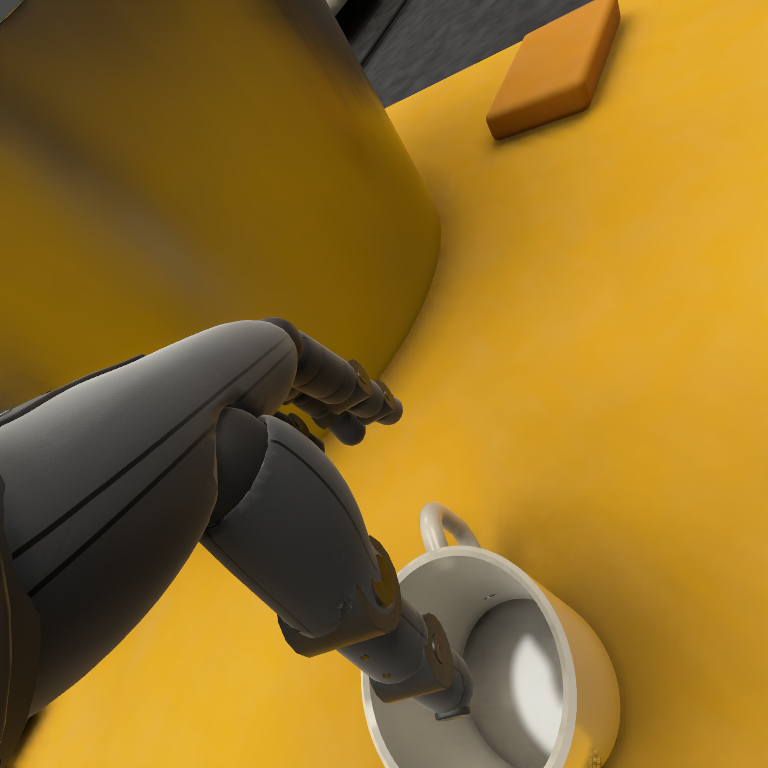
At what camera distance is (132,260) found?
25.6cm

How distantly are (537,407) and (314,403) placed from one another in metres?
0.169

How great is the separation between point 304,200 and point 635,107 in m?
0.336

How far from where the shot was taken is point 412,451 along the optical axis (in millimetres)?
335

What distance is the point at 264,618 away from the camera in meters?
0.329

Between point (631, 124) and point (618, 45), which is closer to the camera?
point (631, 124)

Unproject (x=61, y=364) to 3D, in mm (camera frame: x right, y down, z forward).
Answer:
(-210, -13, 278)

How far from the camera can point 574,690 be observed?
0.436ft

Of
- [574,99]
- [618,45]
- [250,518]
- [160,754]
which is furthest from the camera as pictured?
[618,45]

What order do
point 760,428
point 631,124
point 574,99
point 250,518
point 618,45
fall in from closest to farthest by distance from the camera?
1. point 250,518
2. point 760,428
3. point 631,124
4. point 574,99
5. point 618,45

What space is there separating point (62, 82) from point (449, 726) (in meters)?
0.357

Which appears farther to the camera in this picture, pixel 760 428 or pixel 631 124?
pixel 631 124

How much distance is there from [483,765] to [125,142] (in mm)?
350

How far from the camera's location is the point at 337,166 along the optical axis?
32.5cm

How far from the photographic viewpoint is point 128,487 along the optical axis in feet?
0.196

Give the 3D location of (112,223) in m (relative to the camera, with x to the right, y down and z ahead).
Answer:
(-0.154, -0.091, 0.242)

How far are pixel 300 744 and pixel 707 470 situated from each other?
11.21 inches

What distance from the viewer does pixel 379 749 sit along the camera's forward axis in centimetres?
15.4

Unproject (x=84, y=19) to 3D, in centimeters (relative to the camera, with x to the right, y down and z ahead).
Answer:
(-14.5, -17.6, 20.6)

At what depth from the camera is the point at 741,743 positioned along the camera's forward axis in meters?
0.167

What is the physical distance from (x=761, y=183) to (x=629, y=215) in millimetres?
79

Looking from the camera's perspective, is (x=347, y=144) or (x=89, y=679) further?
(x=89, y=679)

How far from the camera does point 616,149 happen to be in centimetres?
38.7
